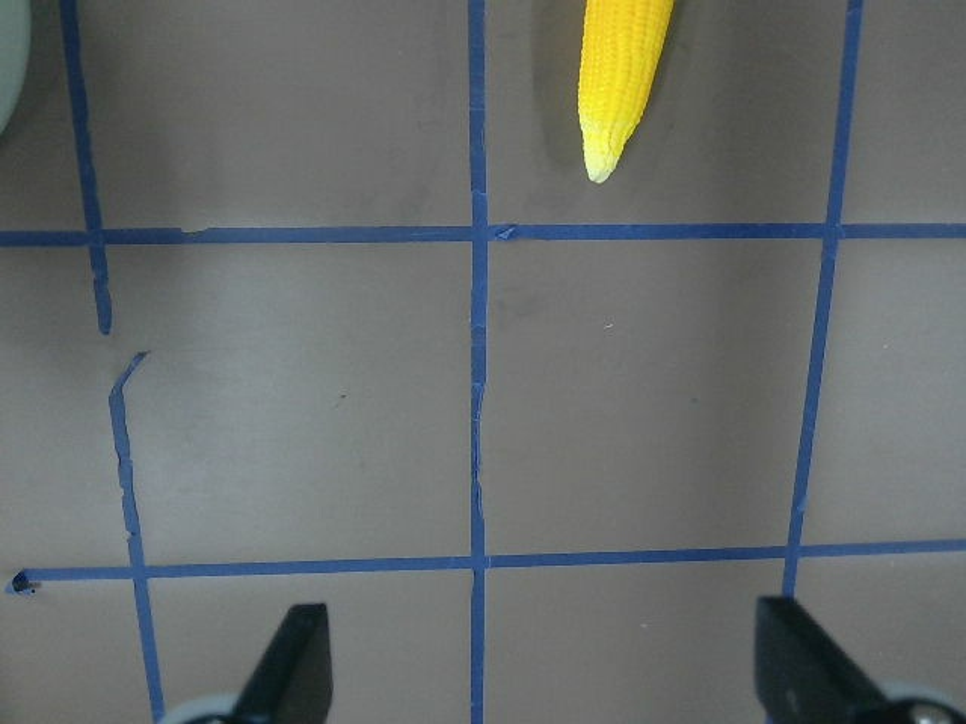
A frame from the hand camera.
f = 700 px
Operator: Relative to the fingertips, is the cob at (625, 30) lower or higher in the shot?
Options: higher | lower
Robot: higher
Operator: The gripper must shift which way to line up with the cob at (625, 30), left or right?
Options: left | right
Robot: right
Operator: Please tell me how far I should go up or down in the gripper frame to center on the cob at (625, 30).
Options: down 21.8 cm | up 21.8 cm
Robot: up 21.8 cm
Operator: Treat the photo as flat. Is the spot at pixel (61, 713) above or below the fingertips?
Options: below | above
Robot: below
